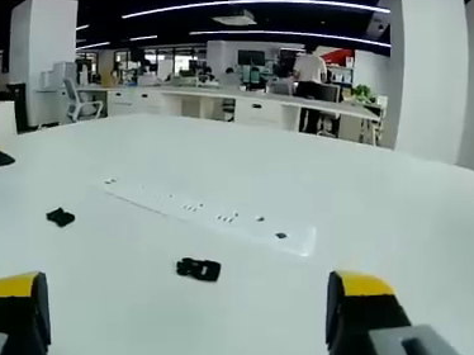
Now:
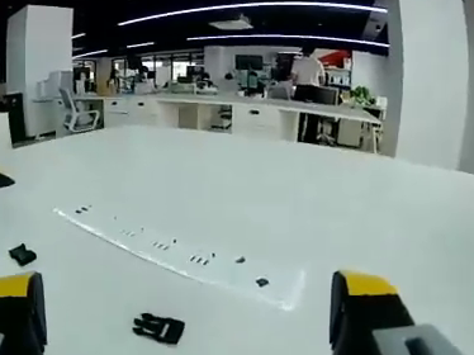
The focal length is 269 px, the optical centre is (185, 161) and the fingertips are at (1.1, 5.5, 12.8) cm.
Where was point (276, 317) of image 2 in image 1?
[296, 261]
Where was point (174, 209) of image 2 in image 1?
[196, 181]
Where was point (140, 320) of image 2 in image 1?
[182, 263]
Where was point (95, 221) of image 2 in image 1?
[125, 190]
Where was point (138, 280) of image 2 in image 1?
[174, 234]
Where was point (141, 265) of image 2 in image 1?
[174, 223]
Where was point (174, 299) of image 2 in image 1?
[207, 248]
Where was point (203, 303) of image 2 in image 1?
[233, 250]
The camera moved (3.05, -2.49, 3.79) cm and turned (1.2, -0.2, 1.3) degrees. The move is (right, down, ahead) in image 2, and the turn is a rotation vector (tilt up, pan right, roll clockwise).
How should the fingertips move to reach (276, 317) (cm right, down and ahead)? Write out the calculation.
In image 1: (296, 261)
Lens distortion: too large to triangulate
Depth: about 15.8 cm
Right of the camera: about 6.4 cm
Down from the camera: about 11.0 cm
From the fingertips = (right, down, depth) - fingertips = (6.4, 11.0, 15.8) - (1.1, 5.5, 12.8) = (5.3, 5.5, 3.0) cm
Between the fingers? no
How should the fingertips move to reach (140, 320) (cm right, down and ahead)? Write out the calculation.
In image 1: (182, 263)
Lens distortion: too large to triangulate
Depth: about 15.8 cm
Right of the camera: about -3.1 cm
Down from the camera: about 10.8 cm
From the fingertips = (right, down, depth) - fingertips = (-3.1, 10.8, 15.8) - (1.1, 5.5, 12.8) = (-4.2, 5.3, 3.0) cm
Between the fingers? no
